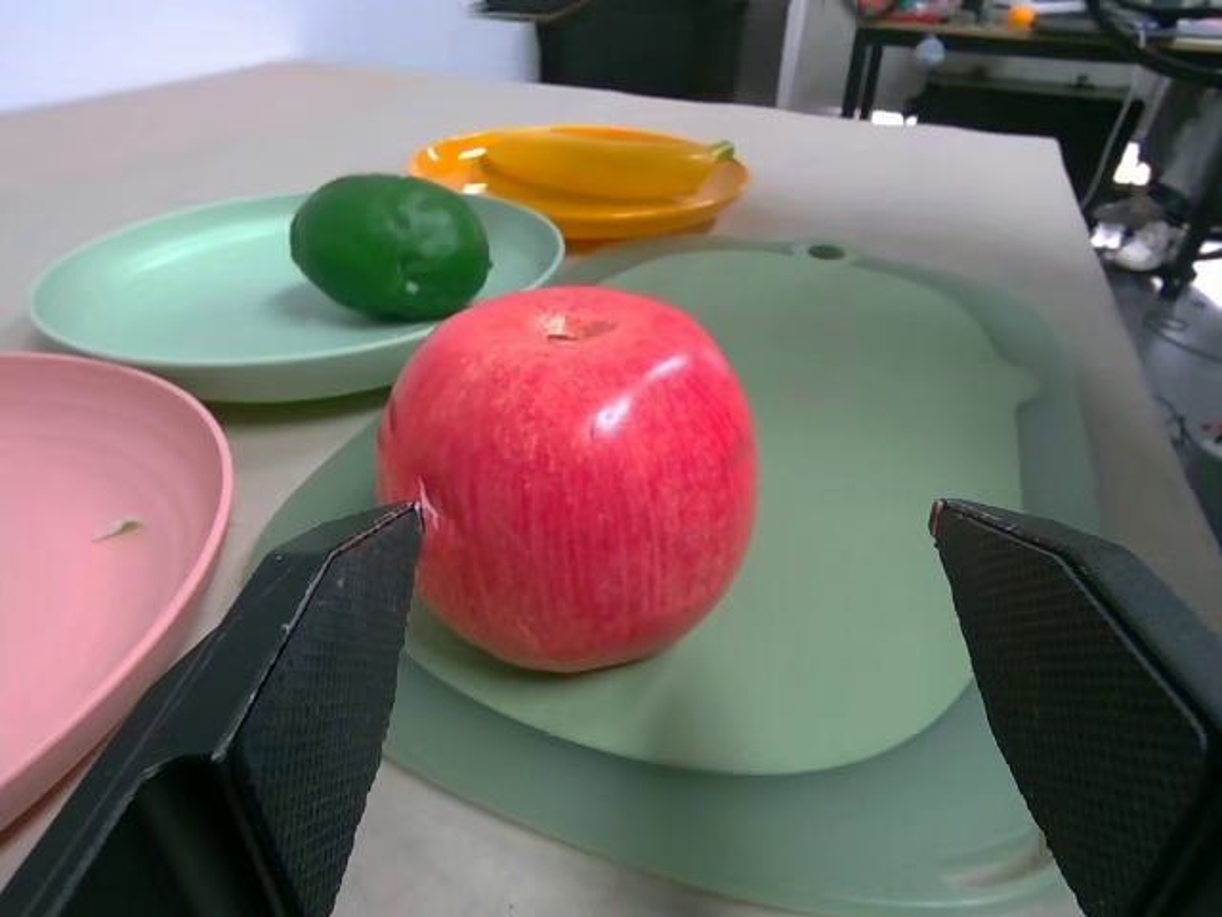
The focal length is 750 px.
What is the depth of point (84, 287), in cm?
28.0
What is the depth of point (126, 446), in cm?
21.0
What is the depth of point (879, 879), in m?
0.12
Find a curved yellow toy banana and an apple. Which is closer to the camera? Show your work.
Curved yellow toy banana: at (554, 161), depth ≈ 44.4 cm
Apple: at (566, 434), depth ≈ 12.5 cm
Depths: 12.5 < 44.4
Closer to the camera: apple
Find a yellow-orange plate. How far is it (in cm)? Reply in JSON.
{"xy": [447, 163], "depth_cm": 45.8}
